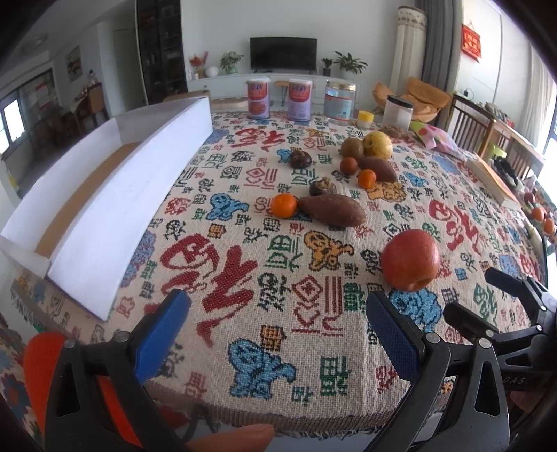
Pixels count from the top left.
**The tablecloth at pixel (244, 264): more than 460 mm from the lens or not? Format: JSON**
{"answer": false}

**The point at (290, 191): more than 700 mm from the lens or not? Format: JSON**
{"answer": false}

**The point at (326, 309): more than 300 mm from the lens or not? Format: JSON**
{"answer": false}

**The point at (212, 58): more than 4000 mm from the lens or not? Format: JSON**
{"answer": false}

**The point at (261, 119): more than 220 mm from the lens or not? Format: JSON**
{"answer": true}

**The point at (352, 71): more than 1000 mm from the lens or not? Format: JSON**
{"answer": true}

